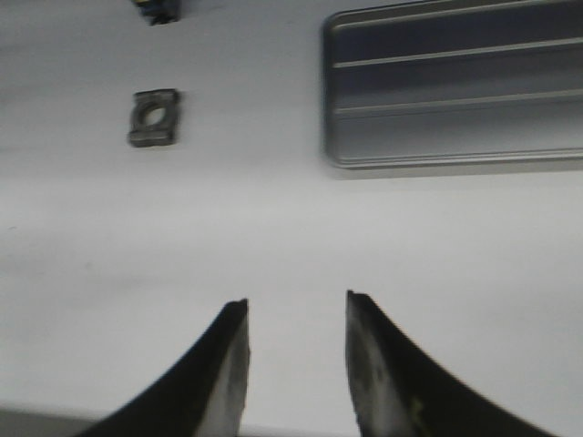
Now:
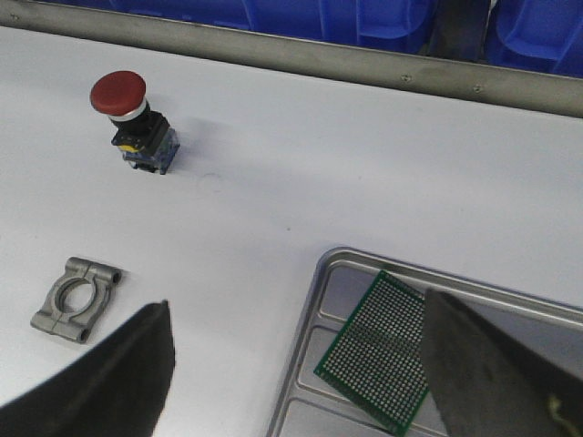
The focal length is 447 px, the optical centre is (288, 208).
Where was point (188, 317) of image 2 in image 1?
[239, 103]
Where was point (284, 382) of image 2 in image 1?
[324, 111]
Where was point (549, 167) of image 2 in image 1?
out of view
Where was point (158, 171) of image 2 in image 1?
[172, 20]
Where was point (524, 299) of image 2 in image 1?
out of view
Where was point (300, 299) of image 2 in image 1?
[316, 62]
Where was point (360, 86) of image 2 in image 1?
out of view
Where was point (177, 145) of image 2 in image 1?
out of view
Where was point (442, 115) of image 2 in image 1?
out of view
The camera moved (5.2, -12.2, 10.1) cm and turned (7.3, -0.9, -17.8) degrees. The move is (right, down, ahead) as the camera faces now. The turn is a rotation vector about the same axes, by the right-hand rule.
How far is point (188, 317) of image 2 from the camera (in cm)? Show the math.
In image 1: (239, 103)
Lens distortion: small
Corrected for the turn = (239, 103) rotated by (-7.3, 0.9, 17.8) degrees = (272, 152)
Disparity in y = 152 − 317 = -165 px
Pixels from centre = 152 − 208 = -56 px
Depth = (focal length × move down − pixels from centre × move ahead) ÷ disparity = (447 × (-12.2) − (-56) × 10.1) ÷ (-165) = (-5453.4 − (-565.6)) ÷ (-165) = -4887.8 ÷ (-165) = 29.6 cm
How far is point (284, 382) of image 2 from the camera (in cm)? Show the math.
In image 1: (324, 111)
Lens distortion: small
Corrected for the turn = (324, 111) rotated by (-7.3, 0.9, 17.8) degrees = (349, 185)
Disparity in y = 185 − 382 = -197 px
Pixels from centre = 185 − 208 = -23 px
Depth = (focal length × move down − pixels from centre × move ahead) ÷ disparity = (447 × (-12.2) − (-23) × 10.1) ÷ (-197) = (-5453.4 − (-232.3)) ÷ (-197) = -5221.1 ÷ (-197) = 26.5 cm
